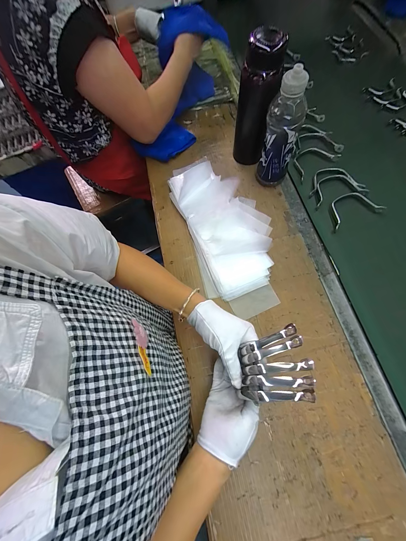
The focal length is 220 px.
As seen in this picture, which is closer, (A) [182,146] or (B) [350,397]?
(B) [350,397]

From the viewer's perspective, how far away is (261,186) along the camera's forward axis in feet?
1.807

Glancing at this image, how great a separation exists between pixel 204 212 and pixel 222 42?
656mm

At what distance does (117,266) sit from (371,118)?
0.789 metres

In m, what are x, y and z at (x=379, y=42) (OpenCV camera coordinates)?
(0.597, -0.769, 0.744)

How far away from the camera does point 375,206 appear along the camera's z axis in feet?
1.647

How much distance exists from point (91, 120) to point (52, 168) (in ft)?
2.327

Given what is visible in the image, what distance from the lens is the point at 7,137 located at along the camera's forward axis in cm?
108.5

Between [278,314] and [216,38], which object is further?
[216,38]

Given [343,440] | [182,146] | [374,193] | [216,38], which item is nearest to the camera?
[343,440]

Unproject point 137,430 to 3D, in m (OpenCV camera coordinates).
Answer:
(-0.063, 0.155, 0.212)

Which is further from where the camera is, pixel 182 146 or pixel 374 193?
pixel 182 146

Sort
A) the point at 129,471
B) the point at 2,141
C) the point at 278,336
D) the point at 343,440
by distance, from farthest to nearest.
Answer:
the point at 2,141
the point at 343,440
the point at 278,336
the point at 129,471

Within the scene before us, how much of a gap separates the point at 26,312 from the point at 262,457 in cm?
40.8

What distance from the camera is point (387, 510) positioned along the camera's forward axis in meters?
0.329

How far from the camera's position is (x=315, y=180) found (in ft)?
1.742

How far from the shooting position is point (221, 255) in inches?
17.92

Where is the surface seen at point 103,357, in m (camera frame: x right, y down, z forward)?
(-0.098, 0.086, 0.217)

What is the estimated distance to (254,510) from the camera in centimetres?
33.7

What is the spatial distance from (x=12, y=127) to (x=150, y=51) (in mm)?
841

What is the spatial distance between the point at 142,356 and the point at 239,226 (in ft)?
1.018

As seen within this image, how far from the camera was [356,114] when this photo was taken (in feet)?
2.105

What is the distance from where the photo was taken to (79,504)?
151mm
